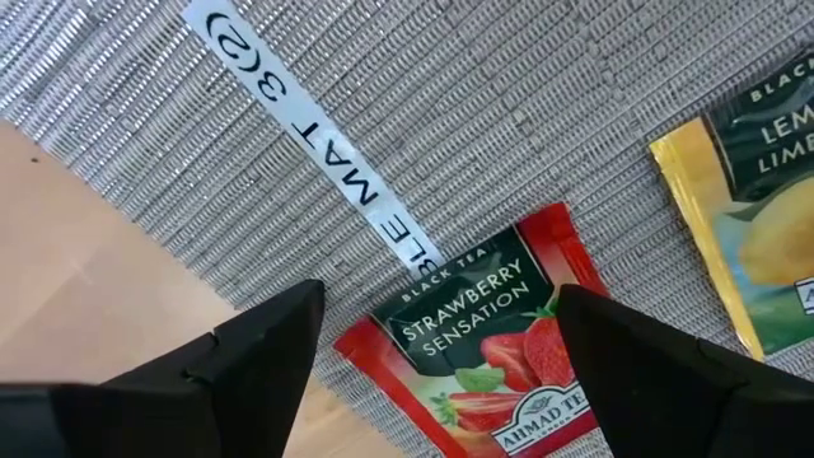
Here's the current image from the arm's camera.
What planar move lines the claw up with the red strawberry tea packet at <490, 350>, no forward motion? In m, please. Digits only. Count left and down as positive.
[-0.010, 0.007]

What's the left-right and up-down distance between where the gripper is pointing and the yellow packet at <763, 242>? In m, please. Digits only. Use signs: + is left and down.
[-0.067, -0.023]

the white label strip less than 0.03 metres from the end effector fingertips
No.

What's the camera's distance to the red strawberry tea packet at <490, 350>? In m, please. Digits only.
0.102

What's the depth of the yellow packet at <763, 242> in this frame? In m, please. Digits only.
0.089

